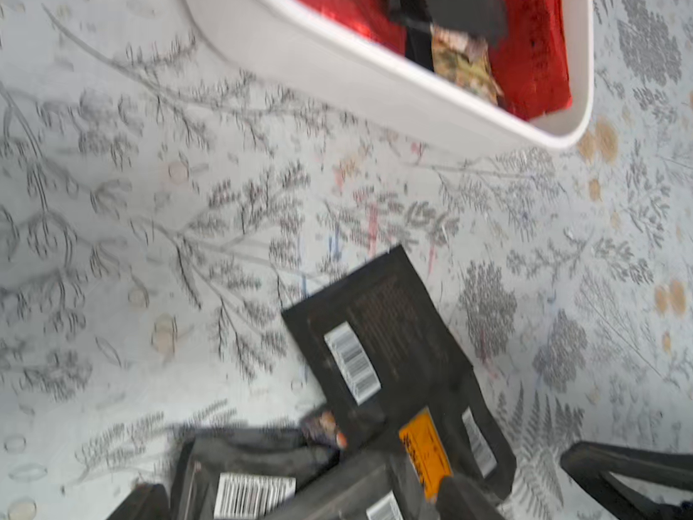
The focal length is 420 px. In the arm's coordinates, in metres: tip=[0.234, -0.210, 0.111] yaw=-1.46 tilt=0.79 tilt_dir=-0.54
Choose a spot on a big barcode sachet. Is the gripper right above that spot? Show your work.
Big barcode sachet: at (386, 360)
Going straight down, the gripper lands at: (172, 414)
Offset right in the picture ≈ 0.109 m
Offset up in the picture ≈ 0.017 m
Picture right, in the arm's axes = (cos(yaw), sin(yaw)) = (cos(-1.46), sin(-1.46)) = (0.111, -0.994)
Picture up, in the arm's axes = (-sin(yaw), cos(yaw)) = (0.994, 0.111)
Move = offset right · picture right + offset up · picture up = 0.109 · (0.111, -0.994) + 0.017 · (0.994, 0.111) = (0.029, -0.106) m
New position = tip + move = (0.234, -0.210) + (0.029, -0.106) = (0.263, -0.316) m
Distance to move = √(0.029² + (-0.106)²) = 0.110 m
Lined up (within 0.02 m)? 0.110 ≥ 0.02, so no
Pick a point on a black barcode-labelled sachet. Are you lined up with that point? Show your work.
Black barcode-labelled sachet: at (349, 352)
Going straight down, the gripper lands at: (172, 414)
Offset right in the picture ≈ 0.087 m
Offset up in the picture ≈ 0.022 m
Picture right, in the arm's axes = (cos(yaw), sin(yaw)) = (cos(-1.46), sin(-1.46)) = (0.111, -0.994)
Picture up, in the arm's axes = (-sin(yaw), cos(yaw)) = (0.994, 0.111)
Move = offset right · picture right + offset up · picture up = 0.087 · (0.111, -0.994) + 0.022 · (0.994, 0.111) = (0.032, -0.084) m
New position = tip + move = (0.234, -0.210) + (0.032, -0.084) = (0.266, -0.294) m
Distance to move = √(0.032² + (-0.084)²) = 0.090 m
Lined up (within 0.02 m)? 0.090 ≥ 0.02, so no
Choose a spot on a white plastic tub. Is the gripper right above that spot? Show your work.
White plastic tub: at (265, 31)
Going straight down, the gripper lands at: (172, 414)
Offset right in the picture ≈ 0.018 m
Offset up in the picture ≈ 0.145 m
Picture right, in the arm's axes = (cos(yaw), sin(yaw)) = (cos(-1.46), sin(-1.46)) = (0.111, -0.994)
Picture up, in the arm's axes = (-sin(yaw), cos(yaw)) = (0.994, 0.111)
Move = offset right · picture right + offset up · picture up = 0.018 · (0.111, -0.994) + 0.145 · (0.994, 0.111) = (0.146, -0.002) m
New position = tip + move = (0.234, -0.210) + (0.146, -0.002) = (0.380, -0.212) m
Distance to move = √(0.146² + (-0.002)²) = 0.146 m
Lined up (within 0.02 m)? 0.146 ≥ 0.02, so no
